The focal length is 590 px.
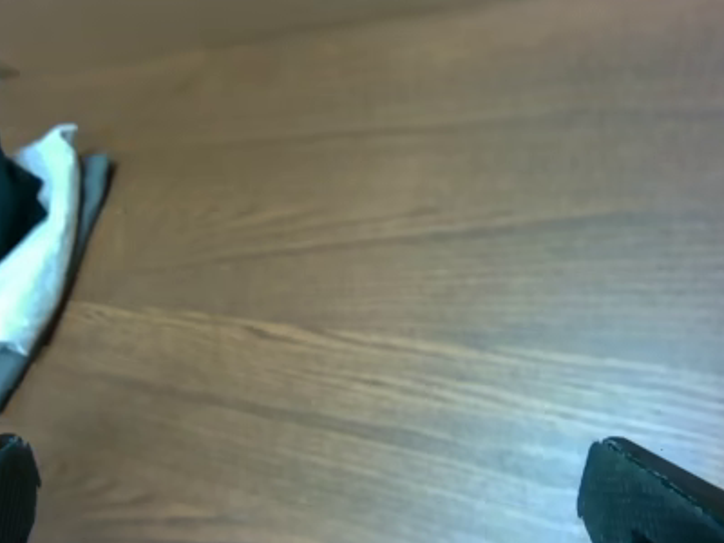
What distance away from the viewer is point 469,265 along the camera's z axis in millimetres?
489

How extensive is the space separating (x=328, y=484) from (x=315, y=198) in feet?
0.871

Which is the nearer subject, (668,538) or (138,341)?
(668,538)

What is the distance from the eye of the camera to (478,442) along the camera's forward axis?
1.399 ft

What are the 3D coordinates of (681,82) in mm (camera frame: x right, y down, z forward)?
(259, -154, 496)

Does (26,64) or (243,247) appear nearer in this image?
(243,247)

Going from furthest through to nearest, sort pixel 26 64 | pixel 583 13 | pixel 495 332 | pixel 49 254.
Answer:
pixel 26 64
pixel 49 254
pixel 583 13
pixel 495 332

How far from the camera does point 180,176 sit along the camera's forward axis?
25.89 inches

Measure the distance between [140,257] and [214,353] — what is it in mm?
165

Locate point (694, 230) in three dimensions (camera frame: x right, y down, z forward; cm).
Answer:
(23.7, -3.0, 44.1)

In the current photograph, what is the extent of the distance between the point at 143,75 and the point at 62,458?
1.665ft

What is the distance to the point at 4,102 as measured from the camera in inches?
34.89

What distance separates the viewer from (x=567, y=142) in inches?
19.98

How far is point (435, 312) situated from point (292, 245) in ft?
0.520

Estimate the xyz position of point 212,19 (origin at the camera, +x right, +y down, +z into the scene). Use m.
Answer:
(-0.186, -0.315, 0.706)

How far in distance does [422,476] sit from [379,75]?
0.403m

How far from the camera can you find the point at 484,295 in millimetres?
473

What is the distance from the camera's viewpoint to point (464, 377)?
0.450 m

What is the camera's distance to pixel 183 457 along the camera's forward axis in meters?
0.499

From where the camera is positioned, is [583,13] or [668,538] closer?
[668,538]

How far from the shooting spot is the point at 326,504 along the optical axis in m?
0.443

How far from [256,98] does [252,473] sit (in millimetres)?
417

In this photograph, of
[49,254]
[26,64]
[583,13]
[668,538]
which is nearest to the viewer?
[668,538]
